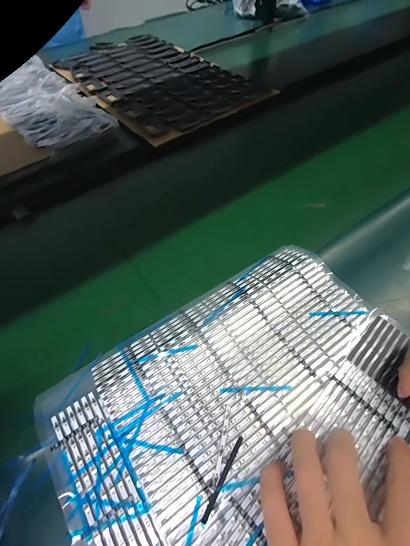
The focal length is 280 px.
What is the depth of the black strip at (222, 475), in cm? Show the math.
Edge pixels: (241, 436), (202, 524)
Real span ≈ 7.2 cm
Apparent span = sqrt((241 - 202)^2 + (524 - 436)^2) = 96 px
Distance = focal length * real span / apparent span = 280 * 7.2 / 96 = 21.0 cm
